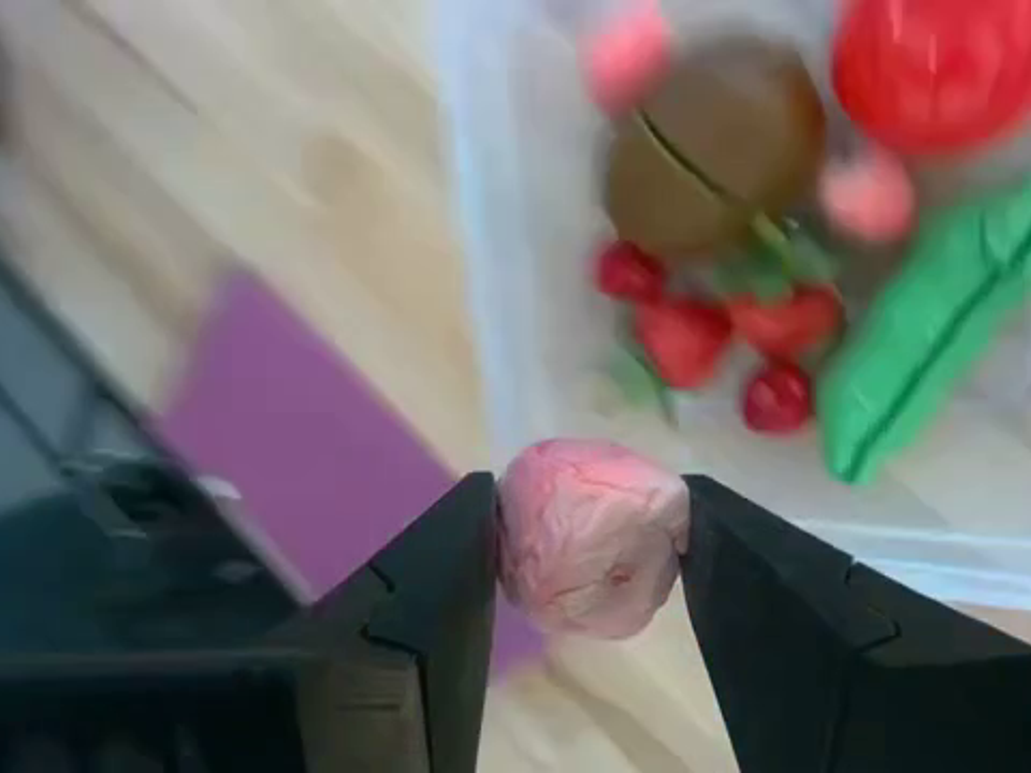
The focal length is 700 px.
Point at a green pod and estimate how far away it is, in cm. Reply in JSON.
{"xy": [939, 323], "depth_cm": 17.7}
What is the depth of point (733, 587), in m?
0.084
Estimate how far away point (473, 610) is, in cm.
7.8
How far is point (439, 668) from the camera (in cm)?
6.2
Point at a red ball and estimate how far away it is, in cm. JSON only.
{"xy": [950, 63], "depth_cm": 15.3}
